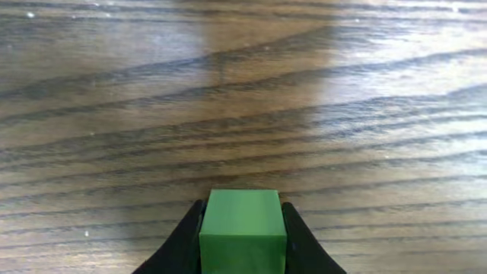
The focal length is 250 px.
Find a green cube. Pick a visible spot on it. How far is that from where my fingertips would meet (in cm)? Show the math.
Where the fingertips would meet: pixel (243, 216), depth ≈ 9.9 cm
Green cube: pixel (242, 234), depth ≈ 7.3 cm
Forward = object depth − fingertip depth = 7.3 − 9.9 = -2.6 cm
Right of the fingertips ≈ 0.0 cm
Down from the fingertips ≈ -0.2 cm
Distance = √(forward² + right² + down²) = √((-2.6)² + 0.0² + (-0.2)²) = 2.6 cm
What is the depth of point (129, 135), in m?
0.092
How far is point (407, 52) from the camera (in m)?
0.082
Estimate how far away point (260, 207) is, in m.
0.085
